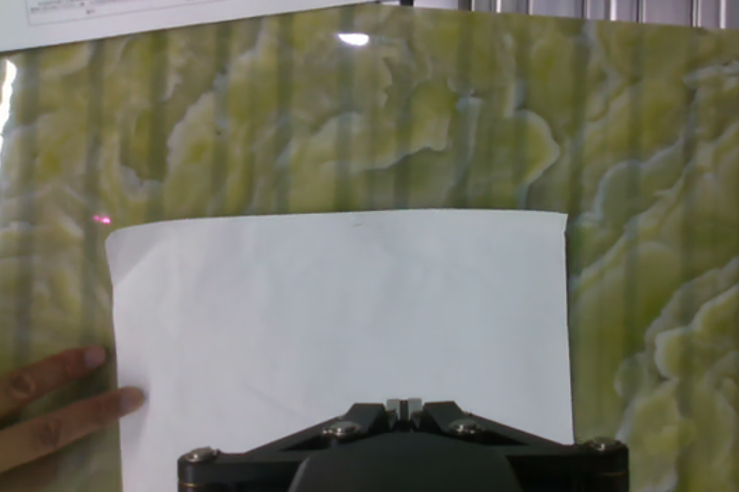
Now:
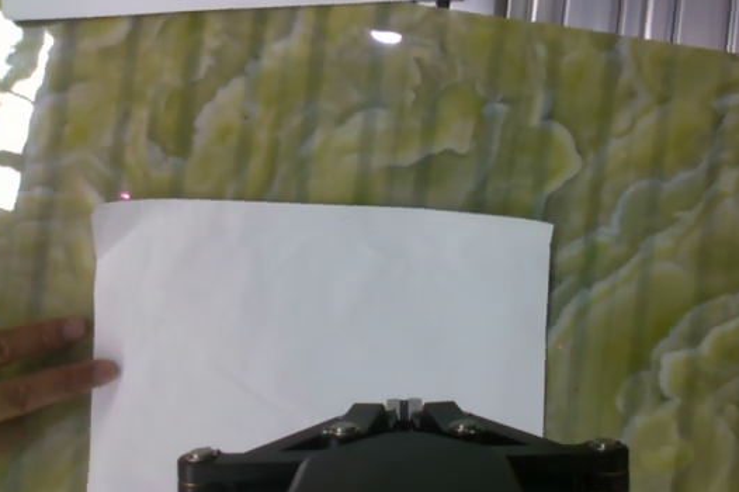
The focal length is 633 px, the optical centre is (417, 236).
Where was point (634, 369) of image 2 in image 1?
[629, 351]
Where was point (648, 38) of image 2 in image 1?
[613, 19]
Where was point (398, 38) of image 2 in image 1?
[365, 40]
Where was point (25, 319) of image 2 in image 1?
[13, 357]
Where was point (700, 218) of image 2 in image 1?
[681, 195]
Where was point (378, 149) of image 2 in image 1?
[355, 154]
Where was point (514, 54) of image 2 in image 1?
[483, 47]
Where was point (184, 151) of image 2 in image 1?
[159, 172]
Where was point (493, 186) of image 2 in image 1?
[474, 181]
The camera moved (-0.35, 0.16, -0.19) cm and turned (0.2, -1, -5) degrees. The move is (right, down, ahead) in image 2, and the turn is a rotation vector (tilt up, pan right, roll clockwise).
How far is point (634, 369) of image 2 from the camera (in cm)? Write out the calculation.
Same point in image 1: (629, 351)
Lens distortion: small
Without the rotation = (629, 351) rotated by (-0.2, 1, 5) degrees = (630, 373)
Parallax in x = 630 - 634 = -4 px, too small to triangulate
Estimated depth ≈ 43.8 cm
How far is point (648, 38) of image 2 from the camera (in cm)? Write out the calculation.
Same point in image 1: (613, 19)
Lens distortion: small
Without the rotation = (613, 19) rotated by (-0.2, 1, 5) degrees = (643, 39)
Parallax in x = 643 - 648 = -5 px, too small to triangulate
Estimated depth ≈ 44.1 cm
